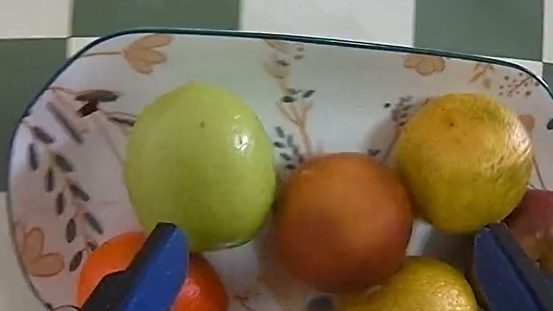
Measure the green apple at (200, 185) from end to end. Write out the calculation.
Real size ≈ 5.7 cm
Edges: (185, 85), (211, 249)
Size in pixels = √((211 − 185)² + (249 − 85)²) = 166 px
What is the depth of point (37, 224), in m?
0.152
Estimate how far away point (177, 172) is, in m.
0.132
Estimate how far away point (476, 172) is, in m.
0.150
